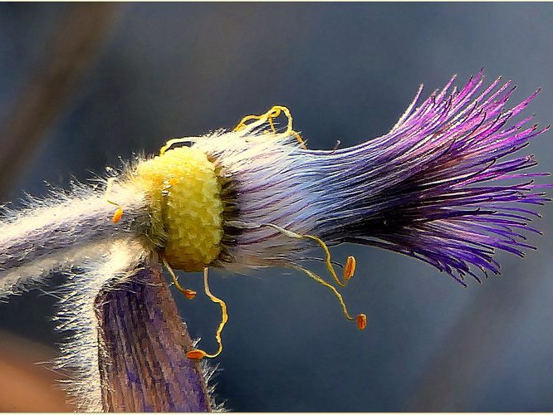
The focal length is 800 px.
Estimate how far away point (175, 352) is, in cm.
4.5
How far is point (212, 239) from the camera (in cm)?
4.3
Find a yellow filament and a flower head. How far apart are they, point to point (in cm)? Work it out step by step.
Yellow filament: pixel (330, 269), depth ≈ 4.5 cm
Flower head: pixel (387, 183), depth ≈ 4.4 cm
Gap in the image plane ≈ 0.6 cm
Depth gap = 4.5 − 4.4 = 0.1 cm
Total distance = √(gap in the image plane² + depth gap²) = √(0.6² + 0.1²) = 0.6 cm
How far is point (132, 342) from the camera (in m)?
0.044
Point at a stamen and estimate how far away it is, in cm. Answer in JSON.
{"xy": [218, 334], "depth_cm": 4.6}
